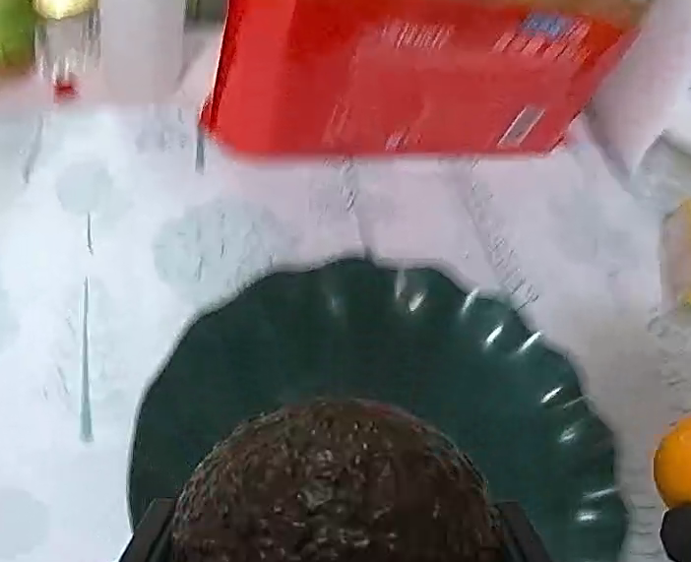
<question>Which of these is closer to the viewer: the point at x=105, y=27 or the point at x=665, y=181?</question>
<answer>point at x=105, y=27</answer>
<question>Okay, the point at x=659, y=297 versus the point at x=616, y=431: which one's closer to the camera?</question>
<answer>point at x=616, y=431</answer>
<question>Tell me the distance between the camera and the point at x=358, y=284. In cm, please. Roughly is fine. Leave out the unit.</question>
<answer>32</answer>
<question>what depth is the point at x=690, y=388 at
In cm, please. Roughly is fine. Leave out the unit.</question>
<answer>36</answer>
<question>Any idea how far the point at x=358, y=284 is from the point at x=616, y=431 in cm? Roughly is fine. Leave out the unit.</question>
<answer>18</answer>
